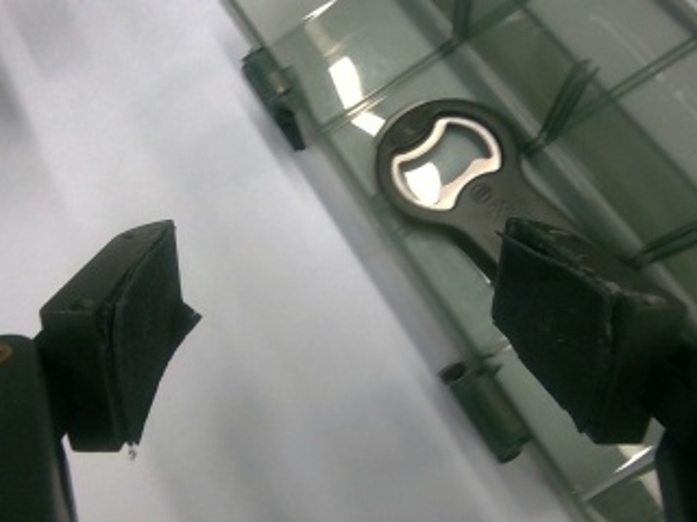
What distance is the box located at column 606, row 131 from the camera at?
16.5 centimeters
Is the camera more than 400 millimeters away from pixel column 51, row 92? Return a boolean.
false
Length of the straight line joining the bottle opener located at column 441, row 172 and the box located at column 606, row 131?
5.5 centimeters
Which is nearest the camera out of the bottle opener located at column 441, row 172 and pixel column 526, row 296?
pixel column 526, row 296
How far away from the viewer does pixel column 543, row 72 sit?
17.2 centimeters
